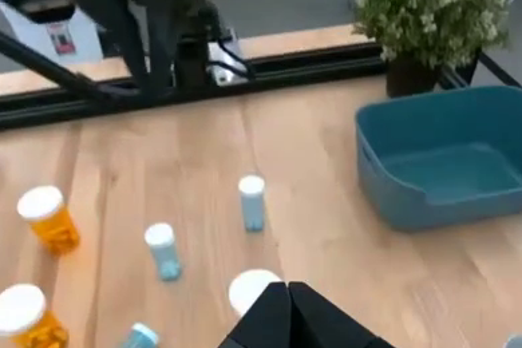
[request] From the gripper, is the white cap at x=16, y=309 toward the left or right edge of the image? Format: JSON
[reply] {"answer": "left"}
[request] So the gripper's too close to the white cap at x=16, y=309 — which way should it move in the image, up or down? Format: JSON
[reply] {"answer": "up"}
